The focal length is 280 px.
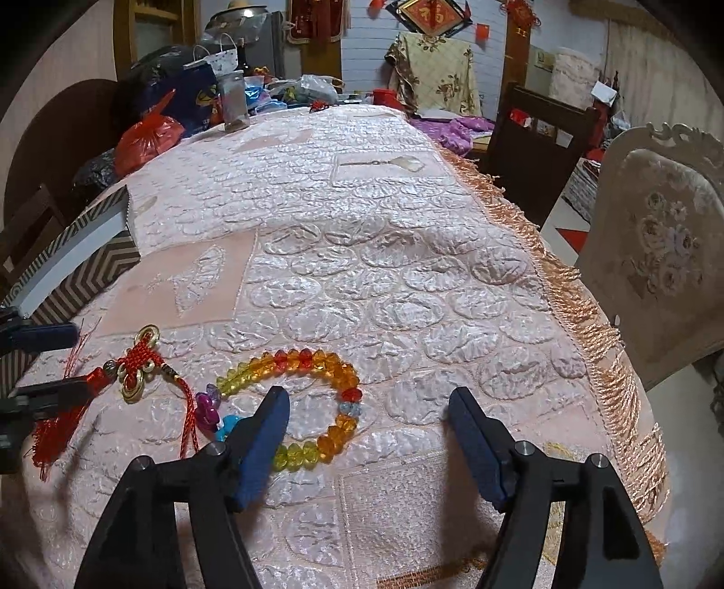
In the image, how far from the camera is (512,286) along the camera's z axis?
6.56 inches

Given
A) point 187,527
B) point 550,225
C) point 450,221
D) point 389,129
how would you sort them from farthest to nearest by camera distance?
point 550,225 > point 389,129 > point 450,221 > point 187,527

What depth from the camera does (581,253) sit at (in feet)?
1.76

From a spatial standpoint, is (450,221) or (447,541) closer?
(447,541)

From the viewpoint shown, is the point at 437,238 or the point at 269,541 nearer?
the point at 269,541

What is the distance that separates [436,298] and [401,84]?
2.87 metres

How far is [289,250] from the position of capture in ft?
0.63

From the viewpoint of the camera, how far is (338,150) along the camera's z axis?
13.52 inches

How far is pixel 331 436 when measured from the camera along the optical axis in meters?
0.11

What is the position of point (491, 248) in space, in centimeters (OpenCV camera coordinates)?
(8.8, -5.1, 17.6)

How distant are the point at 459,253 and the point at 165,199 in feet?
1.24

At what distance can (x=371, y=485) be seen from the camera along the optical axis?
0.322 ft

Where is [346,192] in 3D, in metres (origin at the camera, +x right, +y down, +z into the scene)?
(-0.018, -0.124, 0.249)

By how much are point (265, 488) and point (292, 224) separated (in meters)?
0.19

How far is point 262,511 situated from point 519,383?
0.13 m

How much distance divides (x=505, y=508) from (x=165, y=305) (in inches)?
8.54

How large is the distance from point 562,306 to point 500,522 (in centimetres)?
14.1

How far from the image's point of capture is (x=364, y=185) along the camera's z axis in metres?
0.26

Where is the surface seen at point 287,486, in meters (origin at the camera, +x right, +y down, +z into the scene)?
(-0.032, 0.068, 0.097)

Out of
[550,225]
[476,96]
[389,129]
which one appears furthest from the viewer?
[476,96]

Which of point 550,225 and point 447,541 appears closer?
point 447,541

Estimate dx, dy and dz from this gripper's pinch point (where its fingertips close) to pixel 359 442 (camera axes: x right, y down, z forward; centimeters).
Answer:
(-0.3, 1.5, -1.9)

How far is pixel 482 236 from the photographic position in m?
0.18

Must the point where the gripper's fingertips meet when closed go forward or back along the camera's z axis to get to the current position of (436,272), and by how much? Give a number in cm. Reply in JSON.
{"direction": "forward", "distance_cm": 4.6}

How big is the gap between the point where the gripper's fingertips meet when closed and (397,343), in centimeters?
3.3

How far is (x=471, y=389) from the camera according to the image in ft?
0.41

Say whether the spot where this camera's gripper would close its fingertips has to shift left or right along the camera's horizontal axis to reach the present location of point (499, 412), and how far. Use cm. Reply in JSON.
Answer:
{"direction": "right", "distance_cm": 6.3}
